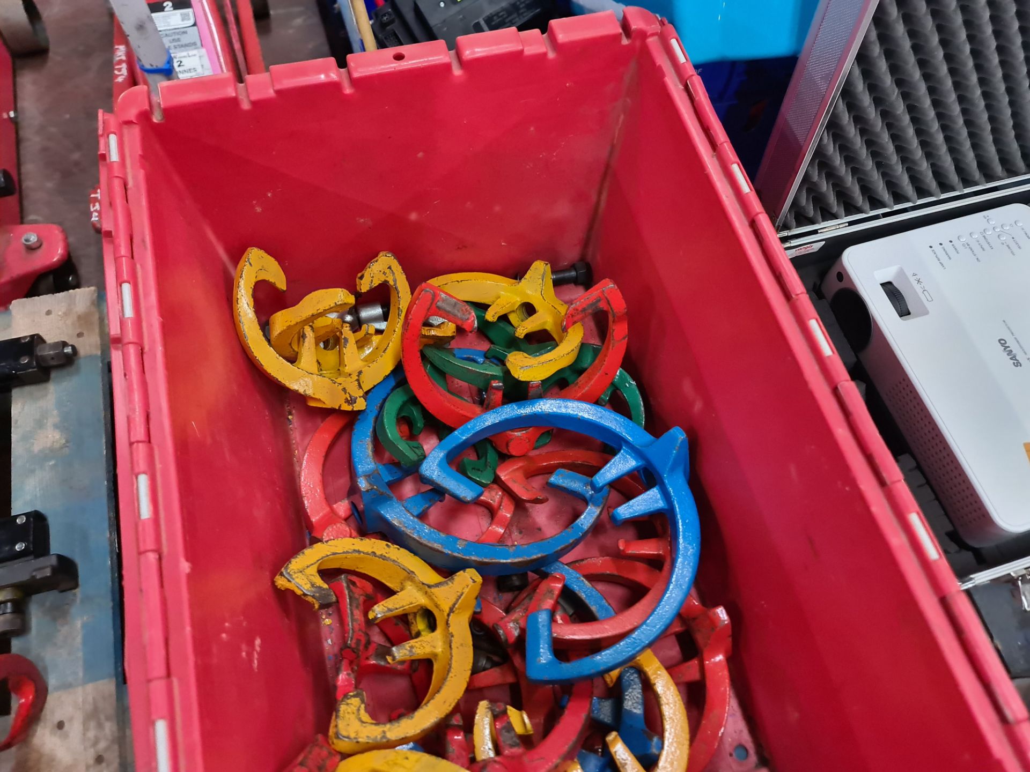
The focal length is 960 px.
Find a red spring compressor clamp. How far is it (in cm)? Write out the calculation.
Pixel: (495, 389)
Edge pixels: (405, 369), (625, 348)
Size in the image = √((625 − 405)² + (369 − 348)²) = 221 px
Actual size ≈ 17.0 cm
Distance = focal length × actual size ÷ size in the image = 960 × 17.0 ÷ 221 = 73.8 cm
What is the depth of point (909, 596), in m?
0.514
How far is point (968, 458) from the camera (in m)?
0.644
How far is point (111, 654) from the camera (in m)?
0.722
